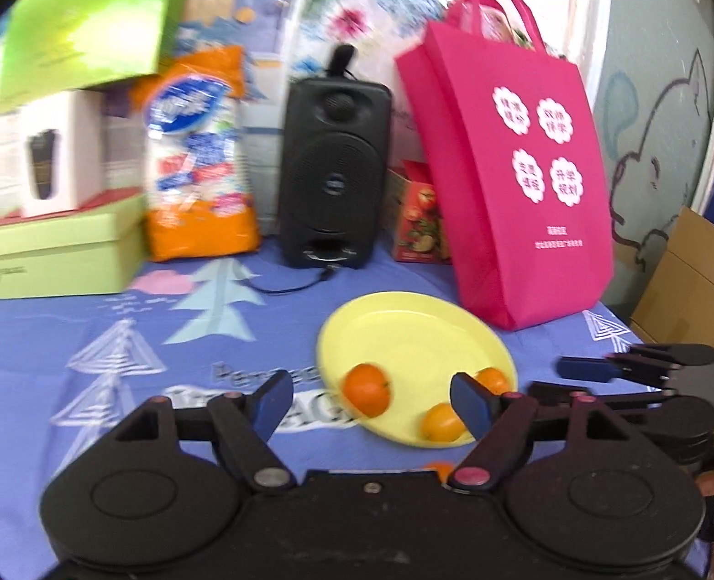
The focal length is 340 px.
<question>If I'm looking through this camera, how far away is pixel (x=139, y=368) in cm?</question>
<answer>~25.1 cm</answer>
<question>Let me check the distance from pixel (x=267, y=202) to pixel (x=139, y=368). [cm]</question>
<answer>~31.6 cm</answer>
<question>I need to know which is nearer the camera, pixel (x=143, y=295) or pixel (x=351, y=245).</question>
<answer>pixel (x=143, y=295)</answer>
